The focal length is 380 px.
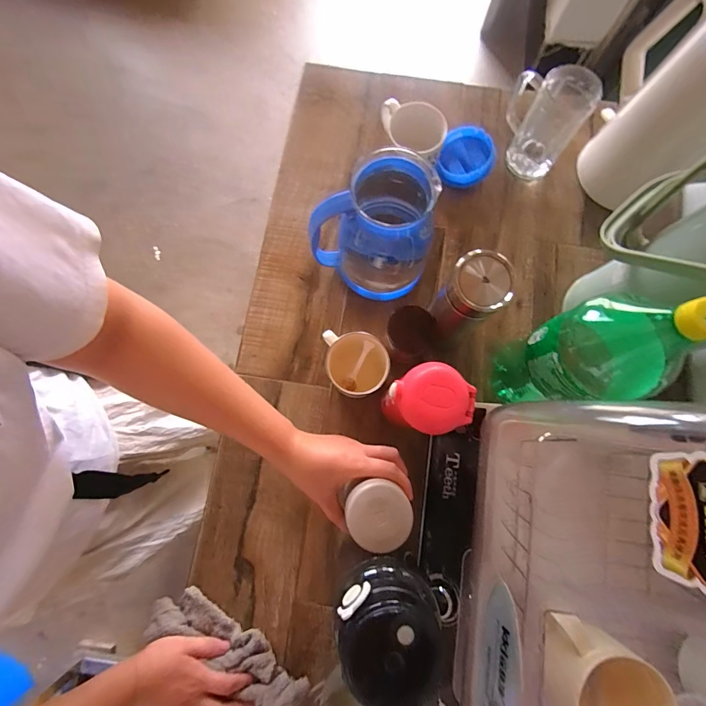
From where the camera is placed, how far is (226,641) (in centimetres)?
49.9

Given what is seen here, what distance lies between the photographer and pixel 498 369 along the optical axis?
0.59 m

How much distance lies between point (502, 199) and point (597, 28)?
50.14 inches

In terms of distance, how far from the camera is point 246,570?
0.53 metres

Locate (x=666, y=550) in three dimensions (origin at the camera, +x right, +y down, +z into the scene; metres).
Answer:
(0.185, 0.117, 0.222)

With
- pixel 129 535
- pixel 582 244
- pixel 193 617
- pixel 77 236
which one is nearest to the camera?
pixel 77 236

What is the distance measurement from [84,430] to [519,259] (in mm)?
670

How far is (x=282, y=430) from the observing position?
1.327ft

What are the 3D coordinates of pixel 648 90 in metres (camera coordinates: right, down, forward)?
(0.411, -0.366, 0.525)

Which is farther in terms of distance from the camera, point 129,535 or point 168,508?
point 168,508

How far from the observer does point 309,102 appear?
685 mm

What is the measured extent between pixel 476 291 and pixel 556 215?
1.190ft

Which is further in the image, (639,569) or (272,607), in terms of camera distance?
(272,607)

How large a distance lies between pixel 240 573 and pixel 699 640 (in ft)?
1.78

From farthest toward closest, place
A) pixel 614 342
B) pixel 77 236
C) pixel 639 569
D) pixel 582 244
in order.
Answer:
pixel 582 244 → pixel 639 569 → pixel 614 342 → pixel 77 236

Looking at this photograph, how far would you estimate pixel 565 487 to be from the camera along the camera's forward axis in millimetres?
464

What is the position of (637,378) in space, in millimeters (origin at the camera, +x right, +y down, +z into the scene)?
(247, 23, 327)

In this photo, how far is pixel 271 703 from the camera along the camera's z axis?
46.2 centimetres

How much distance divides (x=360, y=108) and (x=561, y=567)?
760mm

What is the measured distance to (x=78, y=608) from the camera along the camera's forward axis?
1173 mm

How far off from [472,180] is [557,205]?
0.16 m

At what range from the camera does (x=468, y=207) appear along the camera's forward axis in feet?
2.13
